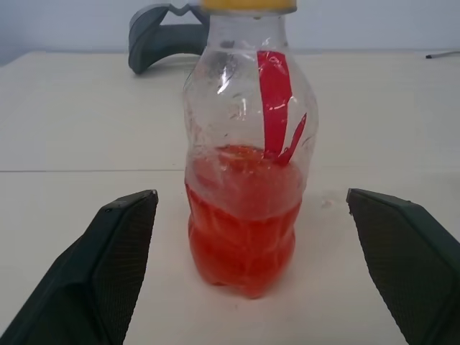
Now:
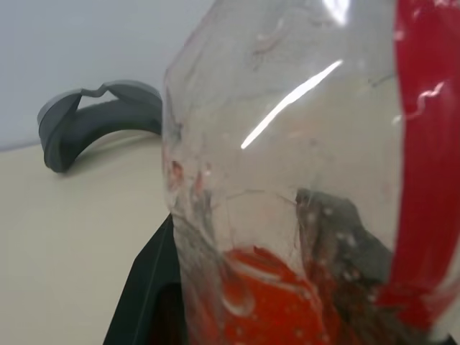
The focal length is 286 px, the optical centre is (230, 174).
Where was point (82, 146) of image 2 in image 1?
[156, 57]
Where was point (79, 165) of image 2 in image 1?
[150, 74]
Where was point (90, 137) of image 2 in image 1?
[164, 51]
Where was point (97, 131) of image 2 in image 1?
[170, 47]
